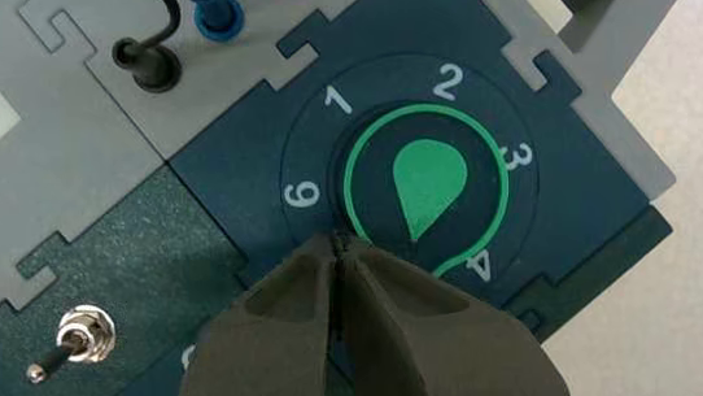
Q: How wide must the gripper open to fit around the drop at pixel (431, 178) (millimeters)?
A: 17mm
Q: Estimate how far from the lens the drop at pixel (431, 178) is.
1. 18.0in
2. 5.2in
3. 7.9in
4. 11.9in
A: 2
